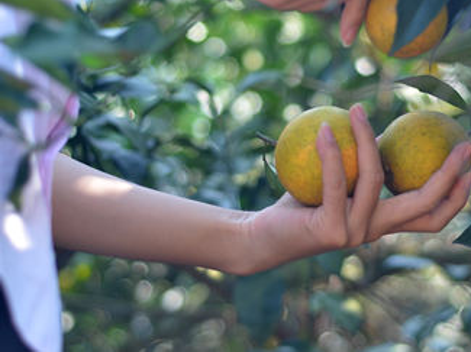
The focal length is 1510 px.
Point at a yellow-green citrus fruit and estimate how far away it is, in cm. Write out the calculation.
Position in the image: (307, 157)
Edge pixels: (293, 196), (335, 107)
Size in pixels = sqrt((335 - 293)^2 + (196 - 107)^2) = 98 px
True size: about 7.1 cm
Distance from the camera = focal length * true size / size in pixels = 1510 * 7.1 / 98 = 109.4 cm
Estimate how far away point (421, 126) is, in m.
1.104
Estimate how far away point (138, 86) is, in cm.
143.7
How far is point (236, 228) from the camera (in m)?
1.185
